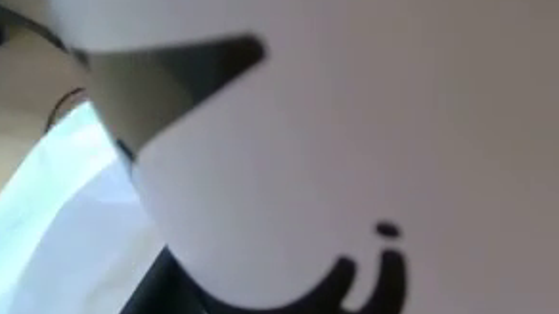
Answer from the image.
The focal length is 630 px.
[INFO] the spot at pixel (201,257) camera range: 2.5 in
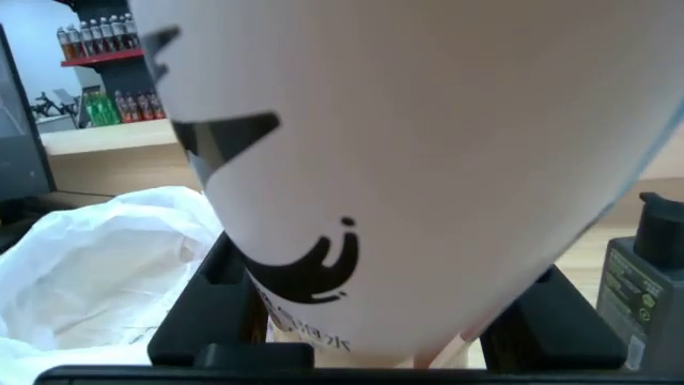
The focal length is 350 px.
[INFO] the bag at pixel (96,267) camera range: 18.2 in
